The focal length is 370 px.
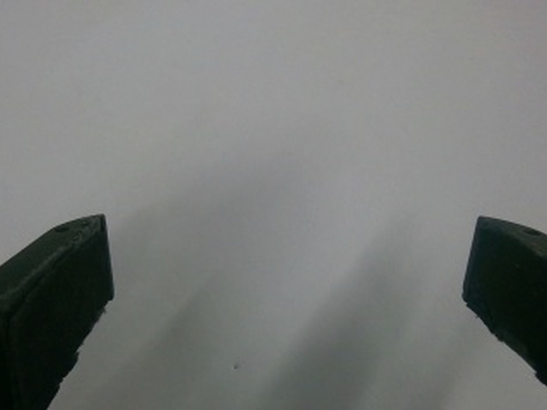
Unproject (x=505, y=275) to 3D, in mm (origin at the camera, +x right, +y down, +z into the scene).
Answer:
(50, 15, 83)

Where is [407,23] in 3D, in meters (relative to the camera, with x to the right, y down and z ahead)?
(0.073, -0.100, 0.206)

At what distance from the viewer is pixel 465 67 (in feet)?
0.629

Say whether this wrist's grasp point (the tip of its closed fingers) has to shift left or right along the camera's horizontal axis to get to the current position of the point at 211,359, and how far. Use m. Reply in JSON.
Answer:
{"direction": "left", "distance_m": 0.025}

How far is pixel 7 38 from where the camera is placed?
0.185 metres

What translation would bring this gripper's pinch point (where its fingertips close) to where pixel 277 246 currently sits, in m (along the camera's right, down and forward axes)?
(-0.002, 0.008, 0.027)

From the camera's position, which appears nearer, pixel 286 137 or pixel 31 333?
pixel 31 333

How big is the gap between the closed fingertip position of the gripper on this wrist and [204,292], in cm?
4.1

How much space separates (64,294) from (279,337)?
3.02 inches

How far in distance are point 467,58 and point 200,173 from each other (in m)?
0.150

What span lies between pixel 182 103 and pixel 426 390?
0.491 feet

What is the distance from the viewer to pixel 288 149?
6.38 inches

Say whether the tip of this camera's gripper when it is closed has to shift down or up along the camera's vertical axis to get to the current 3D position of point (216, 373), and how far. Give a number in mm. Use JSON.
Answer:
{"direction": "down", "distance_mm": 47}

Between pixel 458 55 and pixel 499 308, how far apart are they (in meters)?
0.156

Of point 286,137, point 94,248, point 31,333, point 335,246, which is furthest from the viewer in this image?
point 286,137

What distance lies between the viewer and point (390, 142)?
0.548ft

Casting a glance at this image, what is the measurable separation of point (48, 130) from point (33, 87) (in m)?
0.029

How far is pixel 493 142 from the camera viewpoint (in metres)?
0.170

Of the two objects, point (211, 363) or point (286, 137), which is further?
point (286, 137)

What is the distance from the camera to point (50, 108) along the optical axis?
166 millimetres

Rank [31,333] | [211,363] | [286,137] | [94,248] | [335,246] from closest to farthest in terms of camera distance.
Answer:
[31,333], [94,248], [211,363], [335,246], [286,137]

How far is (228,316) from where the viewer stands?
128 mm

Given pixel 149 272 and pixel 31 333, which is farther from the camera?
pixel 149 272

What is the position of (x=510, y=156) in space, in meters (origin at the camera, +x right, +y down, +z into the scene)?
(0.104, -0.021, 0.167)

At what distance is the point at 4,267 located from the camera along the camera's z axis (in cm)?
6.3

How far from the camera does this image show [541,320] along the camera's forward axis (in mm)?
75

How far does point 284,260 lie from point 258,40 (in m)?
0.121
